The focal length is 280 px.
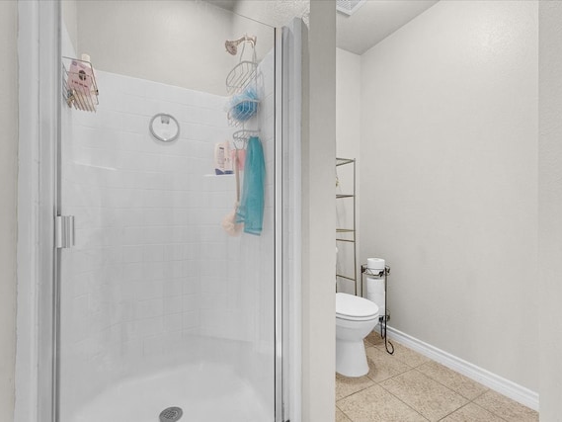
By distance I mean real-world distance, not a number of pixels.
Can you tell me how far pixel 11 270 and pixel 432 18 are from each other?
2.73 m

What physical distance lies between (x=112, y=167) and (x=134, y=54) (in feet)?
1.68

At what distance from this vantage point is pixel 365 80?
2.60m

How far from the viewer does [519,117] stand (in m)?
1.63

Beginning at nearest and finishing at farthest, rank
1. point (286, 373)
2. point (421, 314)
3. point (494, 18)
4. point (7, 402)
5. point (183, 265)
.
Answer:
1. point (7, 402)
2. point (286, 373)
3. point (183, 265)
4. point (494, 18)
5. point (421, 314)

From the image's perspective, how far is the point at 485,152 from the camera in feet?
5.87

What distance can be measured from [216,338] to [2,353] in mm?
863

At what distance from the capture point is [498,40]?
1720 mm

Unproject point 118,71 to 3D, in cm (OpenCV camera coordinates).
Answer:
(-72, -61, 121)

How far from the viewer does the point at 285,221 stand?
3.71 ft

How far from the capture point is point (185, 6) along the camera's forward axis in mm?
1210

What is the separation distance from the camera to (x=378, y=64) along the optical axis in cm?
247

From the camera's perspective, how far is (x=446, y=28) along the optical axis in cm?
198

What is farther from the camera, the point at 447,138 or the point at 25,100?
the point at 447,138

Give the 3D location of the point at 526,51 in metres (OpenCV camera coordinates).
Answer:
(1.36, -0.88, 1.59)

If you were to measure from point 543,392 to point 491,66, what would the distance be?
1.77 m

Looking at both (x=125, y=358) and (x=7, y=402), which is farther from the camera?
(x=125, y=358)

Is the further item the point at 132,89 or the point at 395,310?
the point at 395,310

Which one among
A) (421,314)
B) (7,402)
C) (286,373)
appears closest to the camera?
(7,402)

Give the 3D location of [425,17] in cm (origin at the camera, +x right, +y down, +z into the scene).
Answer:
(107, -144, 211)

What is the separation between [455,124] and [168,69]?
1839 mm

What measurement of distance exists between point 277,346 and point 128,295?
0.75 meters

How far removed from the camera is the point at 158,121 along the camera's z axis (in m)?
1.34
